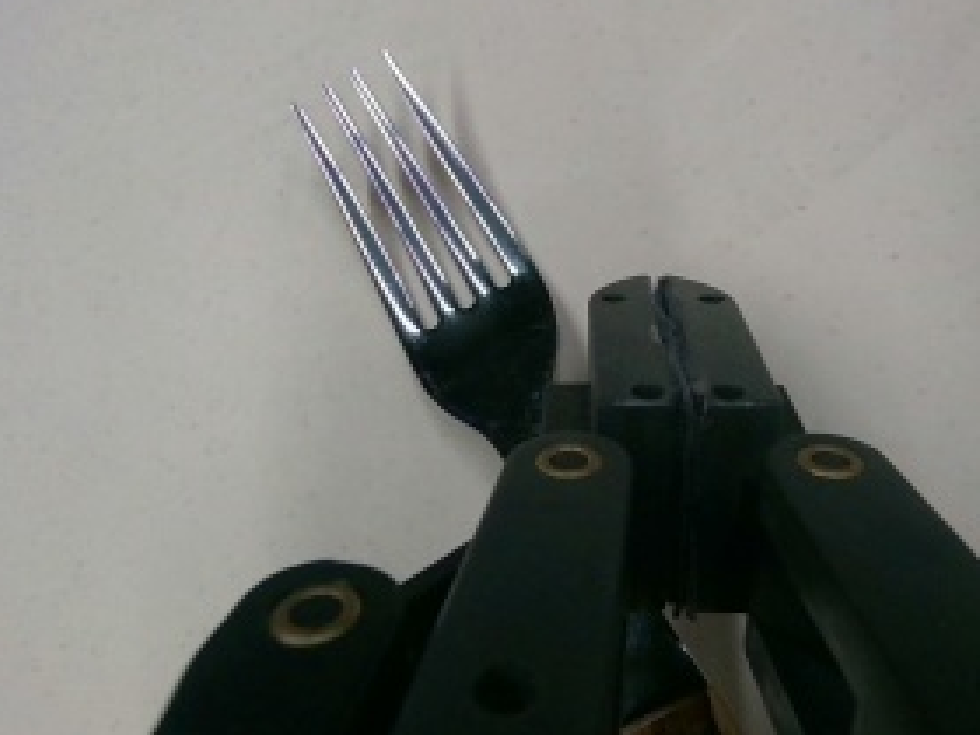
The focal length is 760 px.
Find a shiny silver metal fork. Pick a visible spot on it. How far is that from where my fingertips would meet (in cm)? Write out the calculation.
Where the fingertips would meet: at (639, 341), depth: about 10.8 cm
Shiny silver metal fork: at (474, 323), depth: about 11.9 cm
Forward = object depth - fingertip depth = 11.9 - 10.8 = 1.1 cm
Right of the fingertips: about -2.5 cm
Down from the fingertips: about -0.3 cm
Total distance = sqrt(forward^2 + right^2 + down^2) = sqrt(1.1^2 + (-2.5)^2 + (-0.3)^2) = 2.7 cm
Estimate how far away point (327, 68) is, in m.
0.14
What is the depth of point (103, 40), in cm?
15.2
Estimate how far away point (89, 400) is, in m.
0.13
